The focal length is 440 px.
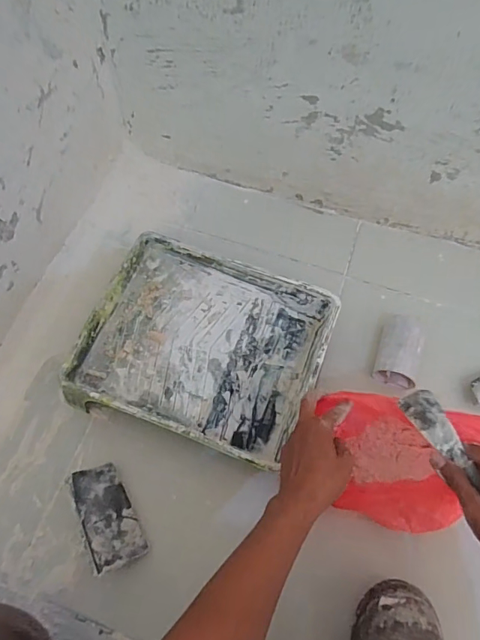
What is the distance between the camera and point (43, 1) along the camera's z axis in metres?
0.574

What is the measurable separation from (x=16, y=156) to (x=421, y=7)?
1.809 ft

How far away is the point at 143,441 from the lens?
650 mm

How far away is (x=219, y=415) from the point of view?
2.139 ft

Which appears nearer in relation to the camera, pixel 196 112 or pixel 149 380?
pixel 149 380

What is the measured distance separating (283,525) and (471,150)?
0.594 meters

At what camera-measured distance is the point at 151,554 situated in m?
0.598

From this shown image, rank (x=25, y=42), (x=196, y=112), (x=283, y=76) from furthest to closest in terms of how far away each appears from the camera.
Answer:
1. (x=196, y=112)
2. (x=283, y=76)
3. (x=25, y=42)

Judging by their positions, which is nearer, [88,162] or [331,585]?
[331,585]

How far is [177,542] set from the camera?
23.70 inches

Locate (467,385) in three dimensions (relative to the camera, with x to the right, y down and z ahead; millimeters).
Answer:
(351, 101, 681)

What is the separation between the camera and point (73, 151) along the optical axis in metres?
0.726

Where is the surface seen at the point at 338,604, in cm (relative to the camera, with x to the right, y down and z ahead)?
(15.2, 43.8, 67.9)

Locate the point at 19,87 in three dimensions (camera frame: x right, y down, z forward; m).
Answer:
(-0.291, -0.308, 0.584)

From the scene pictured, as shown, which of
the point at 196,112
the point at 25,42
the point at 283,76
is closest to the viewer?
the point at 25,42

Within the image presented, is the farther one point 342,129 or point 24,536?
point 342,129

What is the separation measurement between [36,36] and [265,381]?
0.573 metres

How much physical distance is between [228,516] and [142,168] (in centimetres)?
63.2

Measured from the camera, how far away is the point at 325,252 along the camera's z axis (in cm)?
80.2

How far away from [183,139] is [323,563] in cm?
76.6

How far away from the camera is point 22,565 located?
0.582m

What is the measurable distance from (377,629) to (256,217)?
2.136 ft

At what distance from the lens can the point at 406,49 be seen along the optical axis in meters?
0.565
